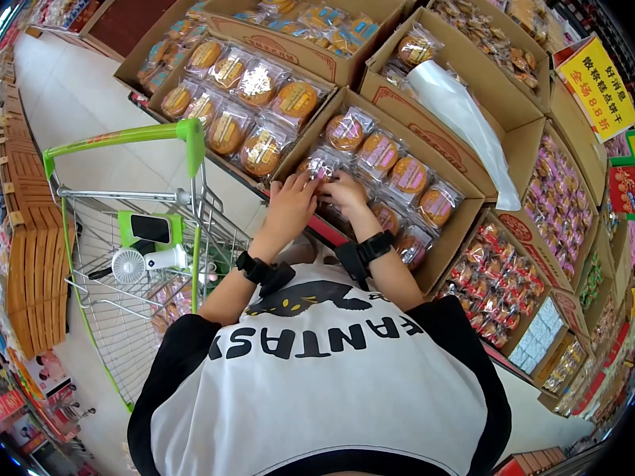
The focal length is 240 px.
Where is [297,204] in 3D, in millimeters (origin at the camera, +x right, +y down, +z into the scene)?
(-32, -53, 387)

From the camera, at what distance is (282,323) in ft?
0.797

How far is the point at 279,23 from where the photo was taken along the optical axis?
1.394ft

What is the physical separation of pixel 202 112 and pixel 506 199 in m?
0.600

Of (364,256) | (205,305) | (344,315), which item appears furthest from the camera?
(364,256)

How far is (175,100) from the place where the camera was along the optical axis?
1.421ft

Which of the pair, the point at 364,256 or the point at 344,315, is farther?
the point at 364,256

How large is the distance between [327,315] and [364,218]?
199 mm

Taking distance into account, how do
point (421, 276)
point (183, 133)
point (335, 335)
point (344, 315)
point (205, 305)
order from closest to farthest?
point (335, 335)
point (344, 315)
point (183, 133)
point (205, 305)
point (421, 276)

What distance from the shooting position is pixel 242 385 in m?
0.169

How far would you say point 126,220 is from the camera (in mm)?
544

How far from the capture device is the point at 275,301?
13.50 inches

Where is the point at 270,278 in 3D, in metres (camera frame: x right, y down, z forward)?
(-0.077, 0.068, 0.394)

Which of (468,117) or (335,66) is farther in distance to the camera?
(335,66)

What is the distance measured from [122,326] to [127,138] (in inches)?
28.52

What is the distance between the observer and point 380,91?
14.69 inches

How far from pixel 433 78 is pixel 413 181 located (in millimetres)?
234

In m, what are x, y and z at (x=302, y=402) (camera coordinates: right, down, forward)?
(-0.010, 0.130, 0.159)

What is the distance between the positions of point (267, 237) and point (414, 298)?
0.257 m

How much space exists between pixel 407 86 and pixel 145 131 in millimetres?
526

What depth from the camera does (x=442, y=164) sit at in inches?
18.31

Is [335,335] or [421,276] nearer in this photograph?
[335,335]

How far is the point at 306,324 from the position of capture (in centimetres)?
24.5
